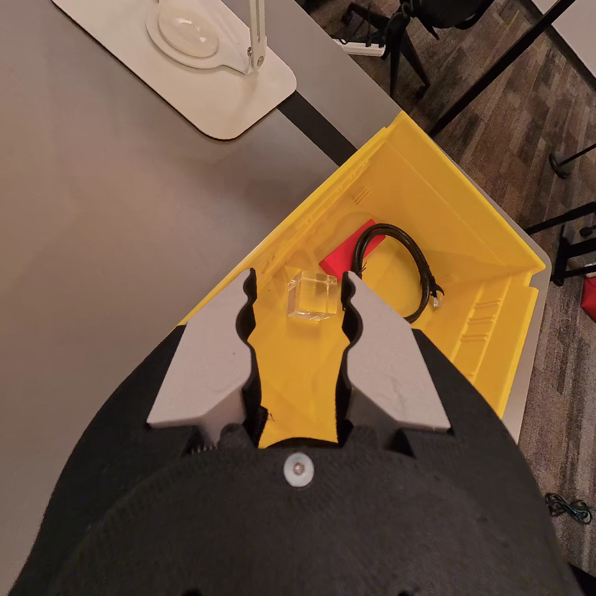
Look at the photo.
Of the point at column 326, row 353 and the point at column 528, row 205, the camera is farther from the point at column 528, row 205.
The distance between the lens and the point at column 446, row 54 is 1880mm.
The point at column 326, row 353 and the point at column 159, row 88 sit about 325mm from each other.
